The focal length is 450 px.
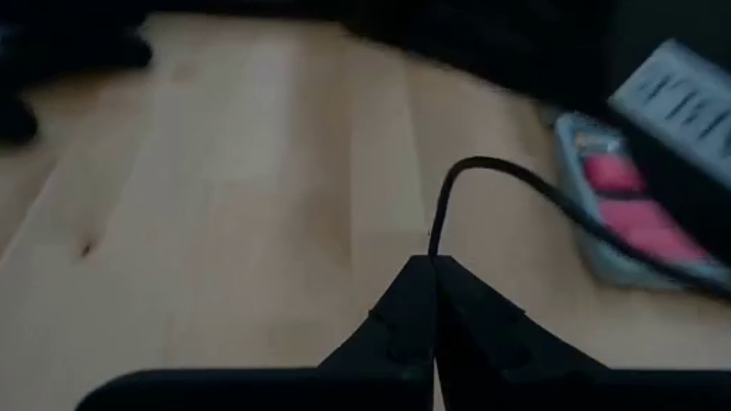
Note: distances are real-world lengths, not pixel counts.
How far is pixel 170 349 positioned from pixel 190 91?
0.631 feet

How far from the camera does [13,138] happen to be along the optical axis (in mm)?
282

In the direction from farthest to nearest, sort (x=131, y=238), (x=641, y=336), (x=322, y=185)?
(x=322, y=185) > (x=131, y=238) > (x=641, y=336)

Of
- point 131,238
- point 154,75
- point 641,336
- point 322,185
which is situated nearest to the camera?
point 641,336

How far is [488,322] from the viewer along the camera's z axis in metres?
0.070

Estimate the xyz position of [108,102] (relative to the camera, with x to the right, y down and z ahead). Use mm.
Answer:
(-174, -70, 314)

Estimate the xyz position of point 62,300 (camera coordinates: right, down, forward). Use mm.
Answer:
(-142, 45, 220)

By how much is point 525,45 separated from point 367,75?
0.897 feet

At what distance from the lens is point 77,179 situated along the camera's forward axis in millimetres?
269

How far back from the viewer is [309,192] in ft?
0.894

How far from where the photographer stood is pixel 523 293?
0.773 feet

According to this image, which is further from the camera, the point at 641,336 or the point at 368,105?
the point at 368,105

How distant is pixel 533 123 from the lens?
0.329 metres

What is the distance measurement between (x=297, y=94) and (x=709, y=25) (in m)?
0.289

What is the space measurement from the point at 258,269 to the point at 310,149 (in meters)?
0.093

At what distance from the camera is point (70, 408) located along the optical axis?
190 mm

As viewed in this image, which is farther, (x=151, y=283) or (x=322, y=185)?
(x=322, y=185)

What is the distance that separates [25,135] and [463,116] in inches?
11.14

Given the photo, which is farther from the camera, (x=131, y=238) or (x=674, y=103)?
(x=131, y=238)

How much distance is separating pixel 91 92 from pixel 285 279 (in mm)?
206

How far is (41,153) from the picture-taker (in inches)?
11.02

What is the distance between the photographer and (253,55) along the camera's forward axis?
14.24 inches

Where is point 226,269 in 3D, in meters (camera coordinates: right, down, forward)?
(-0.070, 0.033, 0.236)
